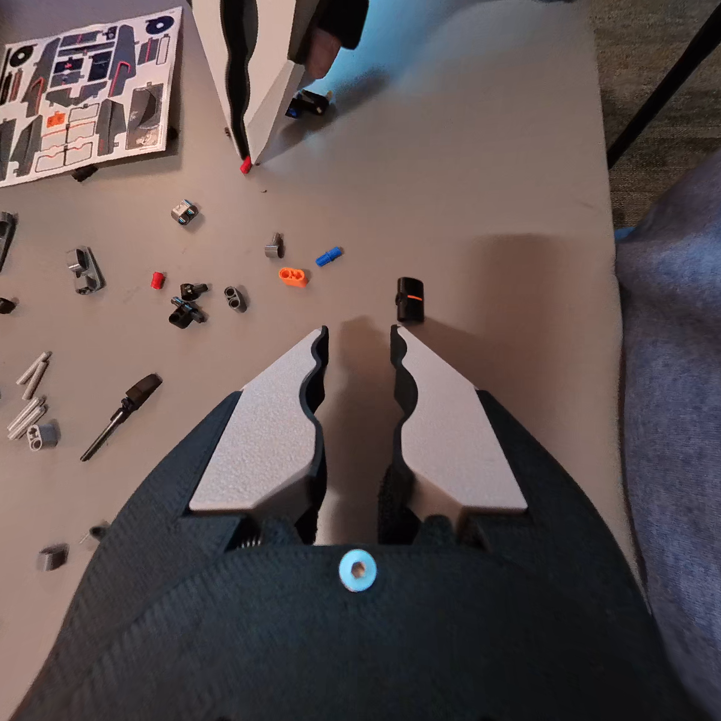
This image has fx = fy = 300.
If you stretched a string from the red bush seen at (157, 279) straight to the point at (228, 32), how long would it be, in centimeters? Roughly is fine. Just the number.

14

The point at (718, 477) and the grey table seen at (468, 175): distance, in centimeters? Roughly is fine. Just the number.

18

distance camera the point at (292, 388)
Measure in centimeters. Roughly is fine. Just the number.

9

For the log: distance between the orange connector seen at (293, 277) and the red pin seen at (245, 166), in centimeters? Roughly is fine. Just the number.

9

What's the camera depth reading for the blue pin seen at (328, 256), in centimeters? Roughly is fine. Just the number.

18

The orange connector seen at (293, 277) — depth, in centimeters? Roughly is fine. Just the number.

17

Is the point at (237, 460) nearer the camera than the red bush seen at (157, 279) is?

Yes

